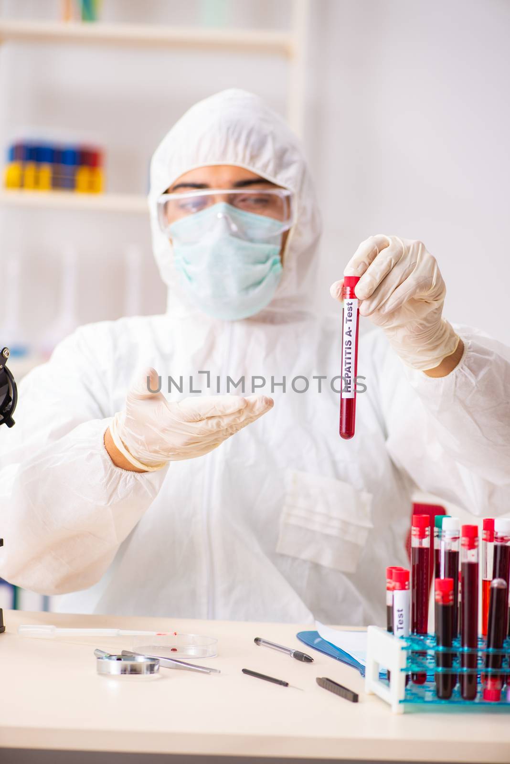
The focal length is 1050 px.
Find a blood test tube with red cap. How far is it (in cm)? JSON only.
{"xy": [470, 609], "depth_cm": 88.7}
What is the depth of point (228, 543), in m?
1.276
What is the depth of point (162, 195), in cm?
142.5
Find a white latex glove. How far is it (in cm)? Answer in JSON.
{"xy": [178, 424], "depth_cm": 104.4}
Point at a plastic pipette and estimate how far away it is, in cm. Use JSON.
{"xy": [58, 631], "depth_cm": 103.4}
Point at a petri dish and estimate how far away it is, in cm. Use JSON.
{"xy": [176, 645], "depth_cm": 100.4}
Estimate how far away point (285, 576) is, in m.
1.299
